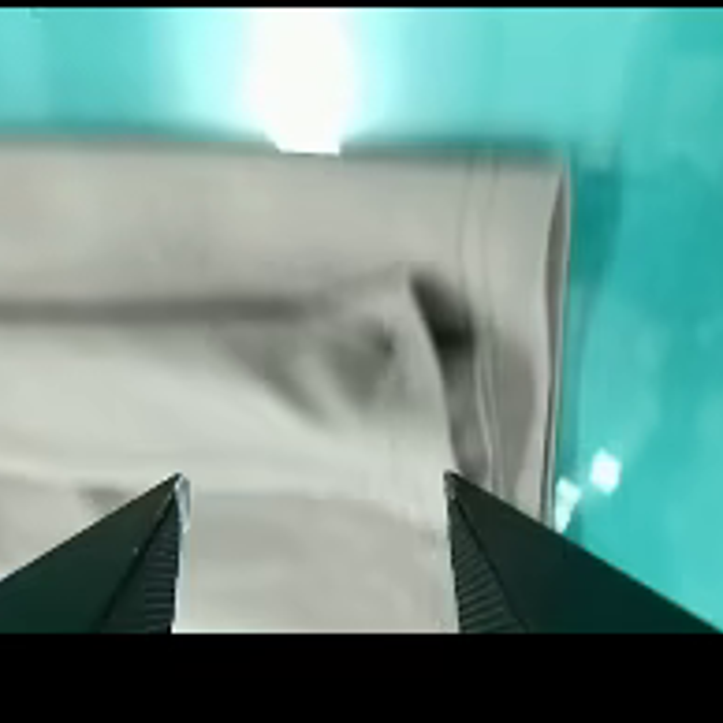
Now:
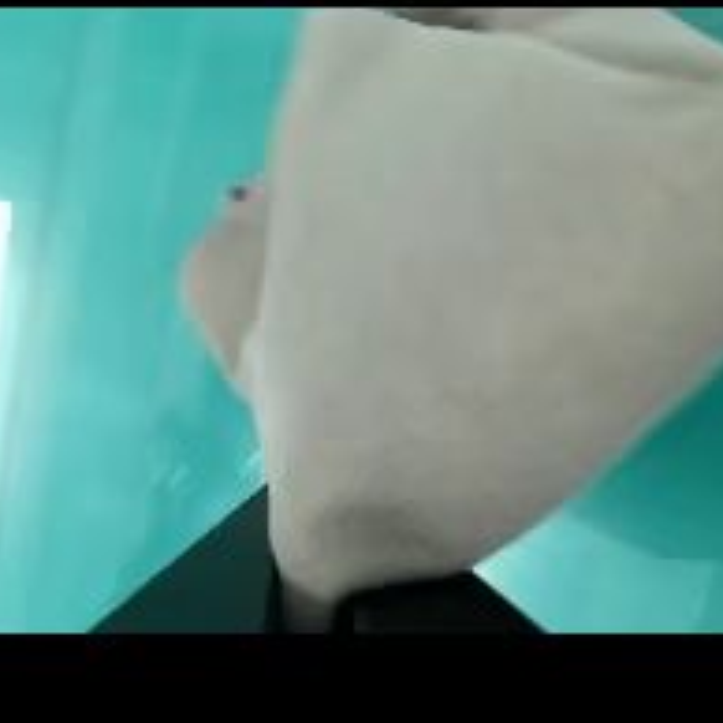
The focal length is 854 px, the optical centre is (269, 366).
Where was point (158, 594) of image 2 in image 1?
on the gripper
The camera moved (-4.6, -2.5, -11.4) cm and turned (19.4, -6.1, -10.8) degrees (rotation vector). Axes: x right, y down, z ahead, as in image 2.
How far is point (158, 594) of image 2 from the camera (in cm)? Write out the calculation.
In image 1: it moves with the camera, so can't triangulate
Depth by eye ≈ 11.5 cm
